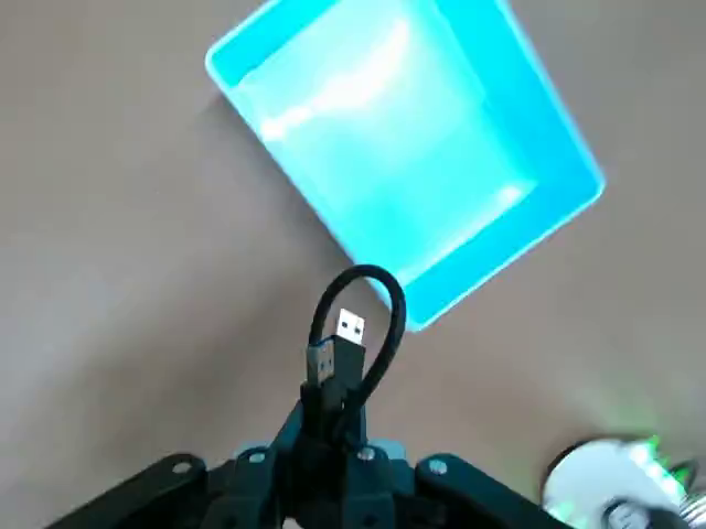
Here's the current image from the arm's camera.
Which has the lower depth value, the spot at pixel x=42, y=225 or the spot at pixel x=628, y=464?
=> spot at pixel x=42, y=225
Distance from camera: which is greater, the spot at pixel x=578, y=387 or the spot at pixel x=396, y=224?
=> spot at pixel x=578, y=387
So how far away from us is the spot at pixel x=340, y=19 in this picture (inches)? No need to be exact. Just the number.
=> 18
